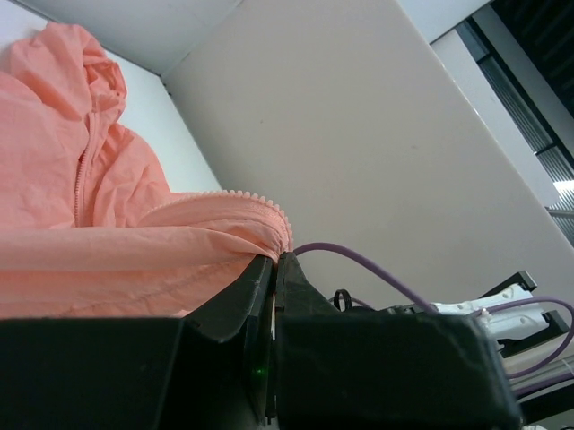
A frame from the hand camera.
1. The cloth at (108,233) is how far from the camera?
0.152 meters.
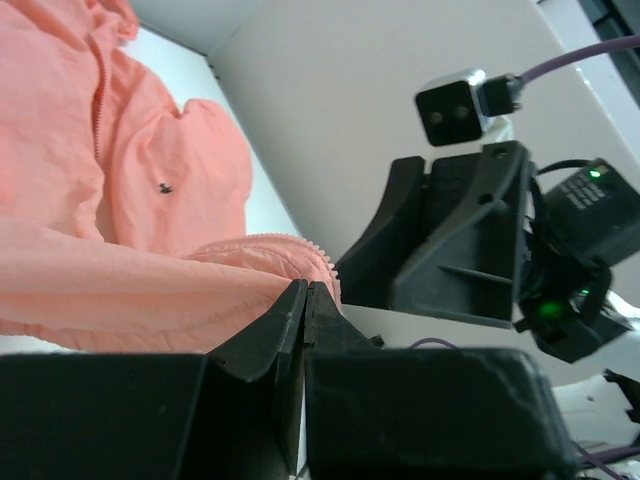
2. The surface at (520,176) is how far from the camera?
0.206 meters.
